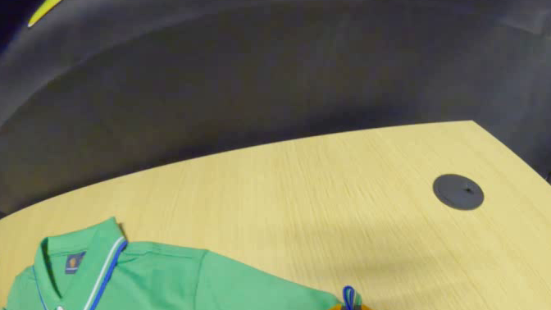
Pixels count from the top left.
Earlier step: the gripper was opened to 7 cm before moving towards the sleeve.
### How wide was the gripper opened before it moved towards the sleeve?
7 cm

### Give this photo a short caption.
Green collared shirt on a pale wooden table

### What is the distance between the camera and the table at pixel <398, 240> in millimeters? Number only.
167

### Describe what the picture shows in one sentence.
A green shirt with a blue and white trimmed placket lies on a light wood-look table with a round black cap set into it, and there is a dark surface behind.

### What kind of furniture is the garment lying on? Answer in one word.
Table

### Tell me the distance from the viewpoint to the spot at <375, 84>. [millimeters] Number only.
290

